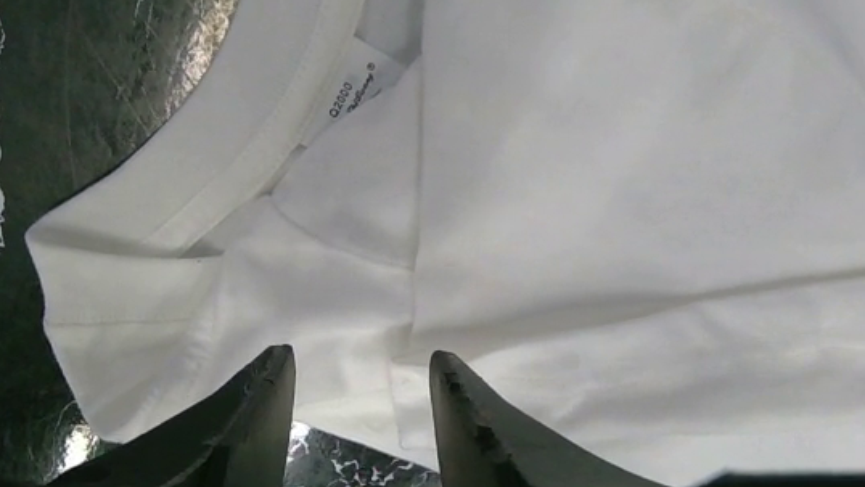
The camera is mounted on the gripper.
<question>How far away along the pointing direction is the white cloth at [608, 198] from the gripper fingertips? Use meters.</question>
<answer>The approach-axis offset between the TCP and the white cloth at [608, 198] is 0.047 m.</answer>
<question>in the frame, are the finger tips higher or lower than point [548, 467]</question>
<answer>In the frame, the finger tips appear higher than point [548, 467].</answer>
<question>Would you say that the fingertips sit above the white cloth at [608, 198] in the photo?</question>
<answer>No.</answer>
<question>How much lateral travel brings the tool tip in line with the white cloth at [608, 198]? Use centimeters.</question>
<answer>Relative to the jaws, the side-to-side position of the white cloth at [608, 198] is 6.7 cm to the right.</answer>
